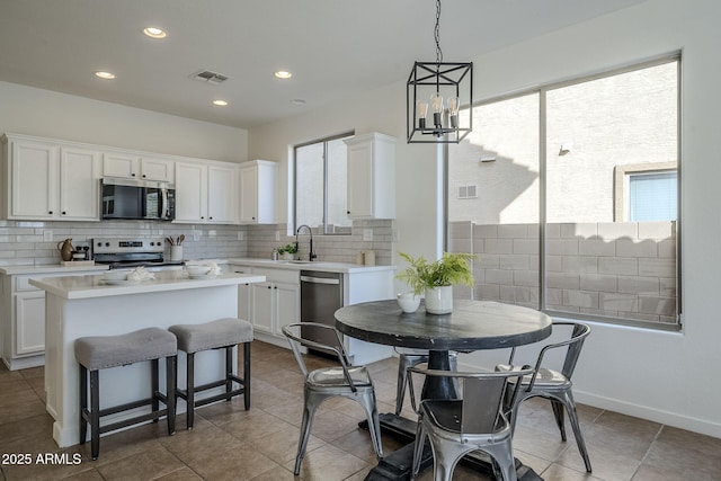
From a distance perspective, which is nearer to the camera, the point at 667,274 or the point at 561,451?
the point at 561,451

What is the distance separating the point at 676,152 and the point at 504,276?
1548mm

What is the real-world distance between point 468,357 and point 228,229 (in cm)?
388

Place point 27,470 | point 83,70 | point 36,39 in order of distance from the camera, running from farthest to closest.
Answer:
point 83,70 → point 36,39 → point 27,470

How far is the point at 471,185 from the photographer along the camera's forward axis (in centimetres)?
409

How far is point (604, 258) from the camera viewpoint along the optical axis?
3312 millimetres

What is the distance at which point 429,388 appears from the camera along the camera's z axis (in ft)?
7.66

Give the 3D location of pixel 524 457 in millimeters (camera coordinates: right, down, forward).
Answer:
(911, 1208, 2445)

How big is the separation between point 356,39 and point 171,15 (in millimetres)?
1389

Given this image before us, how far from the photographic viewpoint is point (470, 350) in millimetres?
1957

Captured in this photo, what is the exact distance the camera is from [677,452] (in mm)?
2520

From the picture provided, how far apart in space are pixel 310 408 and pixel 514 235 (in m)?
2.39

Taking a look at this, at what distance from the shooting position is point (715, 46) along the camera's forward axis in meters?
2.76

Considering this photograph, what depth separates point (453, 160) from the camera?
13.8 ft

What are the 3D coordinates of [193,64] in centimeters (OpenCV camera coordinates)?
(-155, -163, 407)

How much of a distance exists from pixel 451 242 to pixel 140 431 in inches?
115

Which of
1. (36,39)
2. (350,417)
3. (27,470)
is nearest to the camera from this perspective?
(27,470)

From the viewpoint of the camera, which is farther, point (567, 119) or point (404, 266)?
point (404, 266)

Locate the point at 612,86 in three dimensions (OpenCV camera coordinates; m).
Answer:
(1.87, -1.15, 3.27)

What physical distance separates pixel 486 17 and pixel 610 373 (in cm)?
273

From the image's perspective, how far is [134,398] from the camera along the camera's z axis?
287cm

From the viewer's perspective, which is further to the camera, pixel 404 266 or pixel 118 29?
pixel 404 266

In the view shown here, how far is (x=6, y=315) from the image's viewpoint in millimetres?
4195
